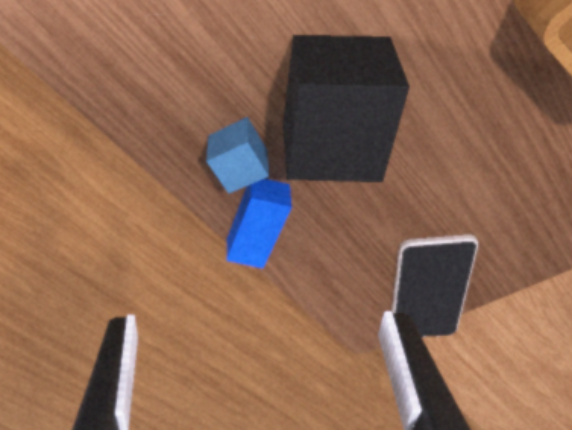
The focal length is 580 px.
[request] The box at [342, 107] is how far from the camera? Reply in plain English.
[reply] Roughly 383 millimetres from the viewpoint.
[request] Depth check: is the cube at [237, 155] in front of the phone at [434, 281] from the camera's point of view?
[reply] Yes
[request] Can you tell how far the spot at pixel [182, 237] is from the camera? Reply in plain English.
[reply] Maybe 1775 millimetres.
